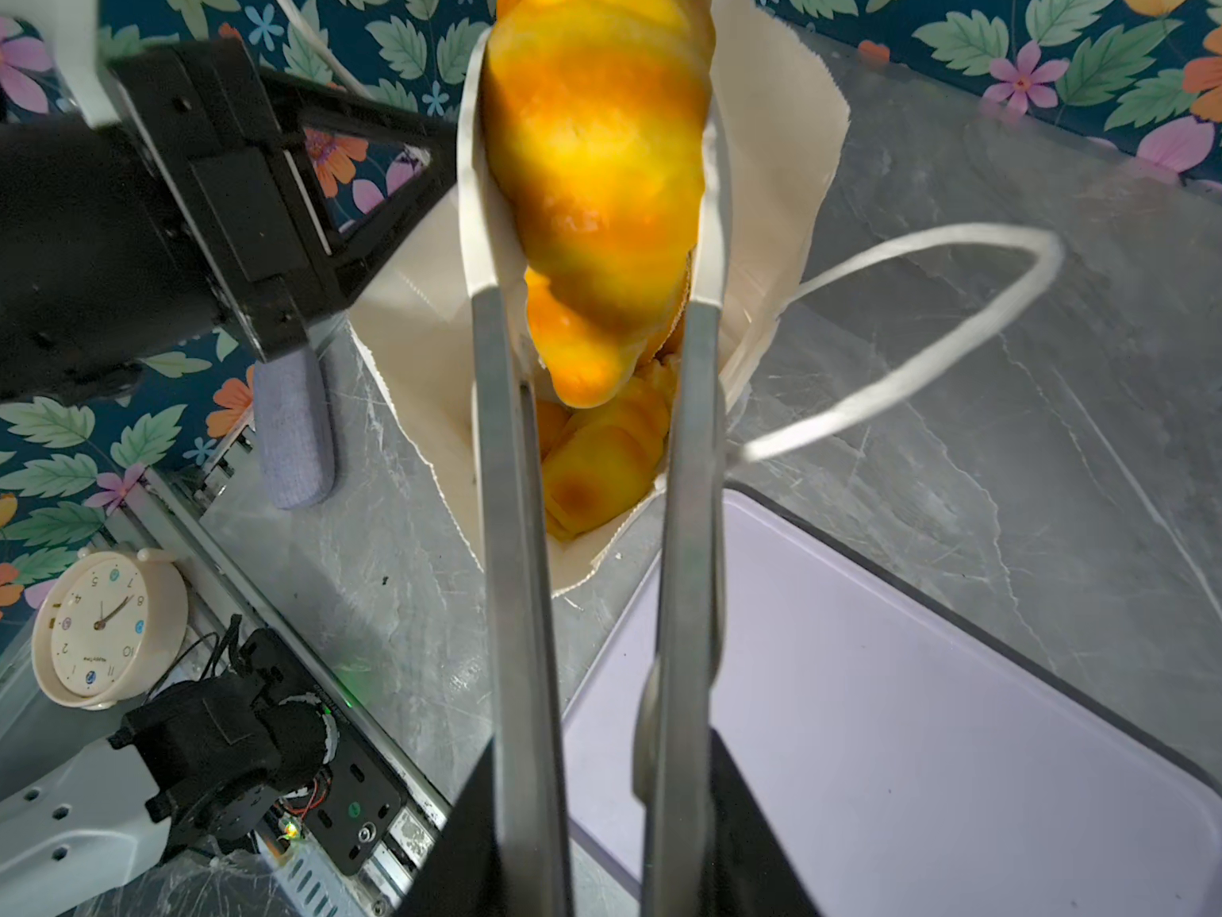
To put the lilac tray at column 970, row 814 where the small white clock is, should it go right or left in the photo?
A) left
B) right
A)
Looking at the picture, is the small white clock down or up from the lilac tray at column 970, row 814? Just say which.
A) up
B) down
A)
Is the width of the small white clock smaller than 9.8in?
A) Yes
B) No
A)
